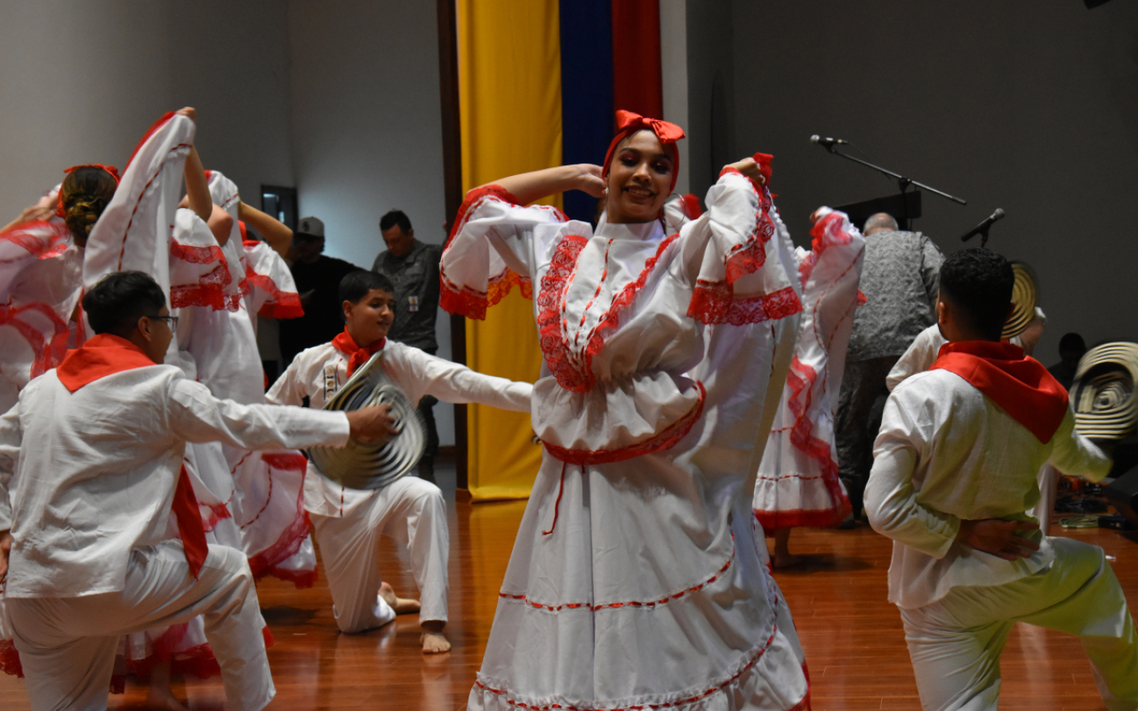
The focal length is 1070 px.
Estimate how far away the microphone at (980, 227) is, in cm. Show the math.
Opposite edges: (962, 241), (1003, 209)
Actual size across the line of sight ~ 24.9 cm
Size in pixels = sqrt((1003 - 962)**2 + (241 - 209)**2) = 52 px
Distance from the camera = focal length * actual size / size in pixels = 1070 * 24.9 / 52 = 512.4 cm
